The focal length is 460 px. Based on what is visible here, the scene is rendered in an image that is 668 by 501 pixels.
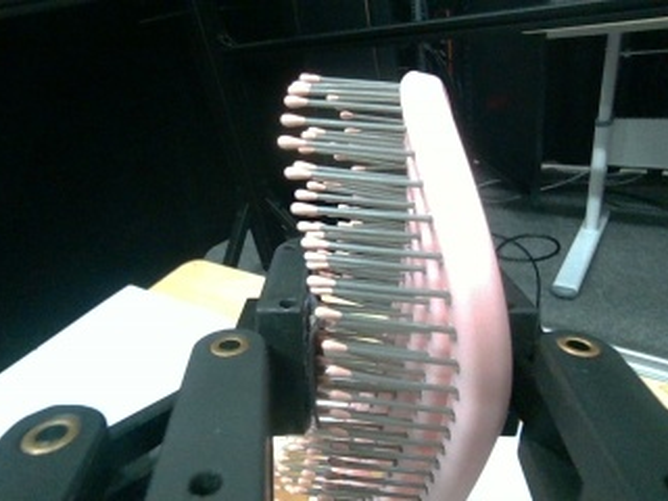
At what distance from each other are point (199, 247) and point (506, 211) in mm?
1135

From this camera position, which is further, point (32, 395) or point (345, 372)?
point (32, 395)

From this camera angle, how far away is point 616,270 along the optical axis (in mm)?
1345

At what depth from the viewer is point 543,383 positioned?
70mm

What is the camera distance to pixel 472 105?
1850 mm

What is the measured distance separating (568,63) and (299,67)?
0.917 meters

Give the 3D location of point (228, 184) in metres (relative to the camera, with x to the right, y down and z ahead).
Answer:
(-0.362, -0.226, 1.559)

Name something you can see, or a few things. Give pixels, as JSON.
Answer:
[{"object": "hairbrush", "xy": [399, 291]}]

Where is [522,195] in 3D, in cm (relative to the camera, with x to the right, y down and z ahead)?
(73.7, -21.6, 177.0)

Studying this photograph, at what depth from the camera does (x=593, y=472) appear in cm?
5.4

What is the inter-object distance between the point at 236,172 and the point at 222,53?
0.363 m

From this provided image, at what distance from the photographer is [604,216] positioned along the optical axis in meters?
1.537

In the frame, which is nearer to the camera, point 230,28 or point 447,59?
point 230,28

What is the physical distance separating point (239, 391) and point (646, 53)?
1.698 m

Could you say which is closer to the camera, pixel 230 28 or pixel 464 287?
pixel 464 287

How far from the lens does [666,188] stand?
1643 millimetres

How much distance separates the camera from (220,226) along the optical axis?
156.3 cm

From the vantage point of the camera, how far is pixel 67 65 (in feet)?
3.462
